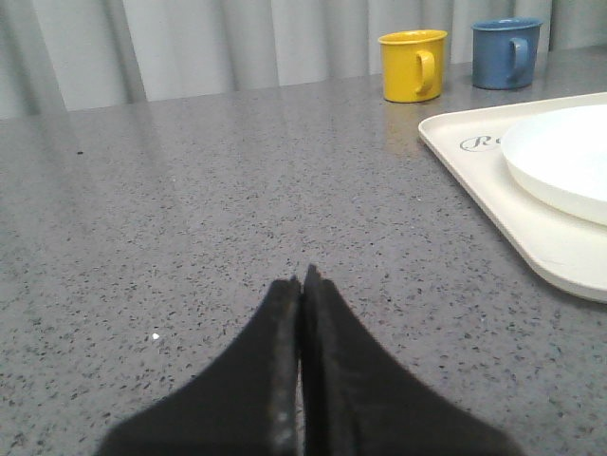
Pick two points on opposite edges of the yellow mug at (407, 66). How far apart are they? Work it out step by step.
True size ~ 6.7 cm
Opposite edges: (383, 69), (442, 63)
Size in the image = sqrt((442 - 383)**2 + (69 - 63)**2) = 59 px
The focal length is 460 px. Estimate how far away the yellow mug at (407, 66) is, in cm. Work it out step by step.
Depth = focal length * true size / size in the image = 460 * 6.7 / 59 = 52.2 cm
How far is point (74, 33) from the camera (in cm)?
65.5
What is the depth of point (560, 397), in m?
0.17
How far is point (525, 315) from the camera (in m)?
0.21
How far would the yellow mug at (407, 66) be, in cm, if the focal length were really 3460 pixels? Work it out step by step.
Depth = focal length * true size / size in the image = 3460 * 6.7 / 59 = 392.9 cm
